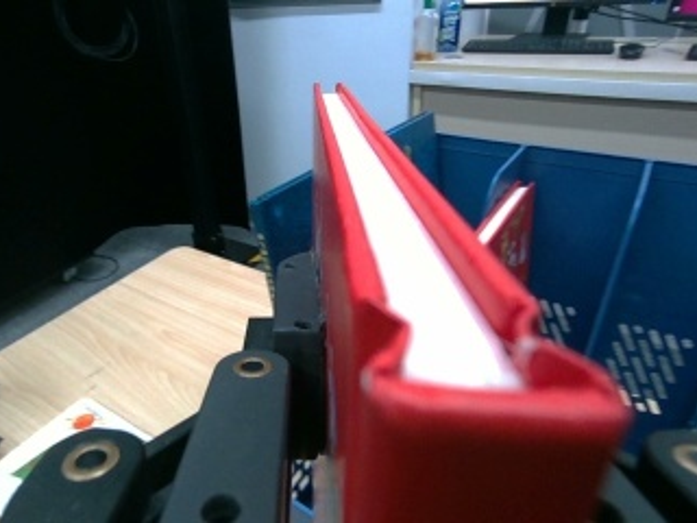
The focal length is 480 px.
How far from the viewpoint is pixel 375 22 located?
1491 millimetres

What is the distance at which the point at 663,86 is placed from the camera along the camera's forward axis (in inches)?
48.43

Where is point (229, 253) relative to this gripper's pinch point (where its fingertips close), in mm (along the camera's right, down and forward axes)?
(-490, -38, 1805)

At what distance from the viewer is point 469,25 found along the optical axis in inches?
67.16

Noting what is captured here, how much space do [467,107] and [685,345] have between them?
4.009ft

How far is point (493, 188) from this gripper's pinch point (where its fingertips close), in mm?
246

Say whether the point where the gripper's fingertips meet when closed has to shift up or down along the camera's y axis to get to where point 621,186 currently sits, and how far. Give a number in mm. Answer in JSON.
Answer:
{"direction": "up", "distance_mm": 61}

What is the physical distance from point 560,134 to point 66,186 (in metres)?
1.58

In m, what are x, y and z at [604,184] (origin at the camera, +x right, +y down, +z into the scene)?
(0.189, -0.057, 0.370)

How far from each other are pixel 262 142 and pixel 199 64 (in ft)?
1.50

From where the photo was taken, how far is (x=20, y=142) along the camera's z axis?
1.34 metres

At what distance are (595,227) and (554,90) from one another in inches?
43.42

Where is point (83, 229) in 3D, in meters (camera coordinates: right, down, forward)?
(-0.978, -0.117, 1.655)

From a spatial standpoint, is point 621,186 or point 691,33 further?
point 691,33

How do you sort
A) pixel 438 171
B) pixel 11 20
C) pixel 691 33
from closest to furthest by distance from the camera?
pixel 438 171 < pixel 11 20 < pixel 691 33

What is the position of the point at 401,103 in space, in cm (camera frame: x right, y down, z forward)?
(17.1, -51.8, 157.4)

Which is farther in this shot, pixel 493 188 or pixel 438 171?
pixel 438 171

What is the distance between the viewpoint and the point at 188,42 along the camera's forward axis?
58.52 inches

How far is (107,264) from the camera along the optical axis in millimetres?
1910

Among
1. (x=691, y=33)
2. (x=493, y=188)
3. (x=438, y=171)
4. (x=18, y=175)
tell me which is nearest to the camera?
(x=493, y=188)

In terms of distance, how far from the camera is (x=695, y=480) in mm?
62

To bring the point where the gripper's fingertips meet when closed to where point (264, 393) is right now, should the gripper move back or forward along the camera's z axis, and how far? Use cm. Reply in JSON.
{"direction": "back", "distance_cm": 4.1}

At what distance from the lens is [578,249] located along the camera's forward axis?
0.40 meters

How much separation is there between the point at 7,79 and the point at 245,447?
5.332 feet

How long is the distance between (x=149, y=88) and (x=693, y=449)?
1.85 meters

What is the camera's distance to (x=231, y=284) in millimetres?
709

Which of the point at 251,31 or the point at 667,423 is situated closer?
the point at 667,423
